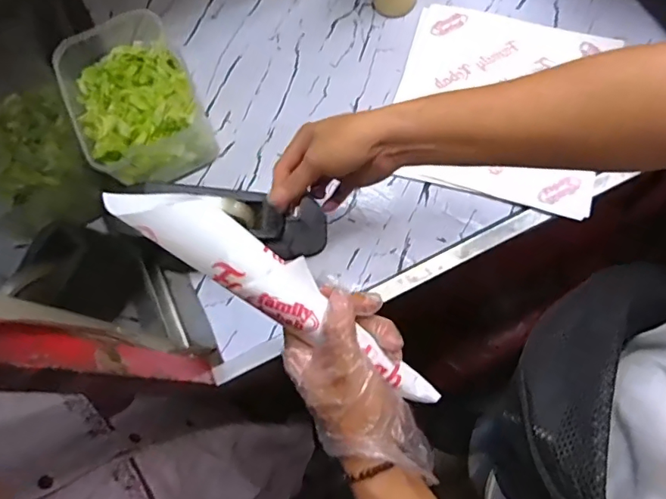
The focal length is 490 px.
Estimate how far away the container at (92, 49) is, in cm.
60.7
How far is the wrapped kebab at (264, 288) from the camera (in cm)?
35.7
